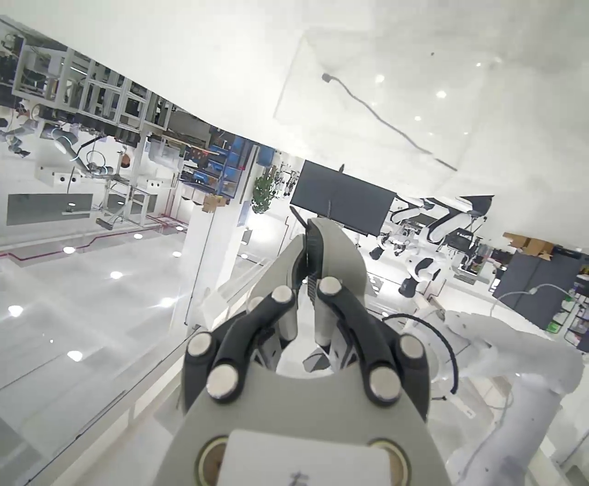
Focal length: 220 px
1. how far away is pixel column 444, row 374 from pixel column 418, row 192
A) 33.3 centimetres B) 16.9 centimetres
A)
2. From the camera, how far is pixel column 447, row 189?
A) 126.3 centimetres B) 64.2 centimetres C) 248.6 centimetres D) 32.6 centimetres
D)
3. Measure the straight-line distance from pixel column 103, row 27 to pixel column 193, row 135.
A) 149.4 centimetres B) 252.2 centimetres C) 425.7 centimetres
C)
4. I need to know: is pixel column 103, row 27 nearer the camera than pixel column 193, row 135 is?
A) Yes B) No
A)
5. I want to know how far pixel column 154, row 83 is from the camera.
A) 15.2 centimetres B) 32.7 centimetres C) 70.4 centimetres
B)
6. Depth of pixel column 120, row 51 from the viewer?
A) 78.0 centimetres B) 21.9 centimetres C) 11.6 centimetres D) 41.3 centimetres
B)
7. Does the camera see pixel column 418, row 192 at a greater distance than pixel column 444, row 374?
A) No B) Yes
B)
